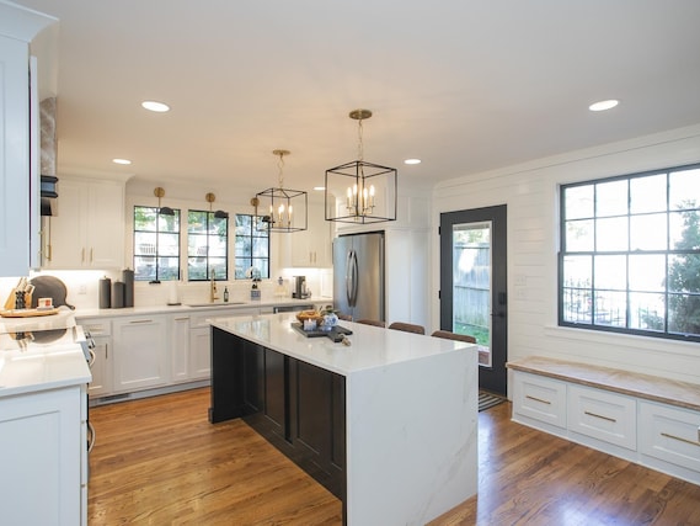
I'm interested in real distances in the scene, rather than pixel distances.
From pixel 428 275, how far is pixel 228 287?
261 cm

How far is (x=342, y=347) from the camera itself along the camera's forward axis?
99.0 inches

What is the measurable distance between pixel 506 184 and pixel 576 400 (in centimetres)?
220

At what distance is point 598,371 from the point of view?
3.40m

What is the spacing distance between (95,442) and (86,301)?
1.88 metres

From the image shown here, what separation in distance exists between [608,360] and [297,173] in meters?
3.49

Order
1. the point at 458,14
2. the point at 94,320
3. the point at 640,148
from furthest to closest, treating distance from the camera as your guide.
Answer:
the point at 94,320, the point at 640,148, the point at 458,14

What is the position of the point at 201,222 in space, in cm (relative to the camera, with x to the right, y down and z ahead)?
(-191, -52, 532)

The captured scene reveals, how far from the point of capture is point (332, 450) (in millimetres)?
2434

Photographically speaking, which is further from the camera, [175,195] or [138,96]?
[175,195]

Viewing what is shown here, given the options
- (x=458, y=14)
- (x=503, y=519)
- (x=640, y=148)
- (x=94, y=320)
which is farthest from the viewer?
(x=94, y=320)

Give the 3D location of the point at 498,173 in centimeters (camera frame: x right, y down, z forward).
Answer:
(158, -95, 438)

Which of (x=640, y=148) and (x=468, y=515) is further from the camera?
(x=640, y=148)

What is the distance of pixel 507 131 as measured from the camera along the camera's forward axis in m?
3.16

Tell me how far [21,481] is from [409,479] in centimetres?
172

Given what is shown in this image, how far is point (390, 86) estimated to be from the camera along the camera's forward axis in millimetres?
2355

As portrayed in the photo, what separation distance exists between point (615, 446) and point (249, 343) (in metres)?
2.99

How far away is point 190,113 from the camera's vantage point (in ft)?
9.05

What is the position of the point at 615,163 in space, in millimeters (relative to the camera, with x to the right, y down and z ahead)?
(2257, -846, 3499)

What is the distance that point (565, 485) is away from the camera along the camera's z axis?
103 inches

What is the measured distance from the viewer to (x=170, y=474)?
2.77m

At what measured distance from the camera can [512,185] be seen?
4.27 meters

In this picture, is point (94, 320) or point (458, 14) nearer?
point (458, 14)
